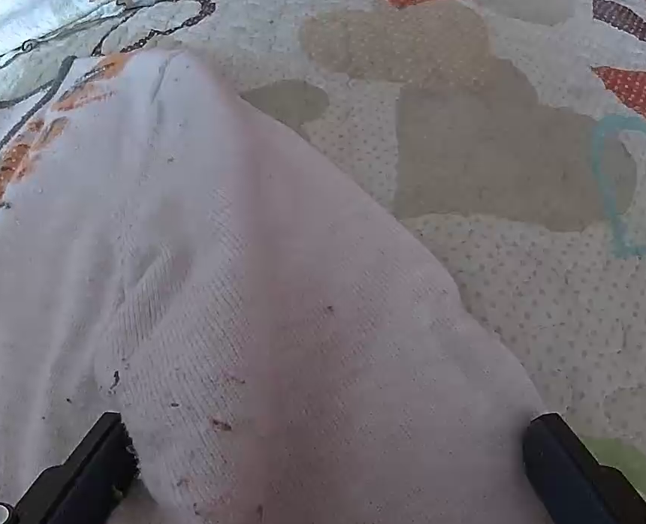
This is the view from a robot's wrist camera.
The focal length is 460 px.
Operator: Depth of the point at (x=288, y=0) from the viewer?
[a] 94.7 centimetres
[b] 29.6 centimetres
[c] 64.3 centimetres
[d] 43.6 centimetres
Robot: [b]
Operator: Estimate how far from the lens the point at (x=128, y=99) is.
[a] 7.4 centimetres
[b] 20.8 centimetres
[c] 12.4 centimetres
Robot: [b]
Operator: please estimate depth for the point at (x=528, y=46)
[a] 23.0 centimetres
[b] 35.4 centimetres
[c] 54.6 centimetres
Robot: [a]
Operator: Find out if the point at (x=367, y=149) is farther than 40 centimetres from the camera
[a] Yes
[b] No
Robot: [b]
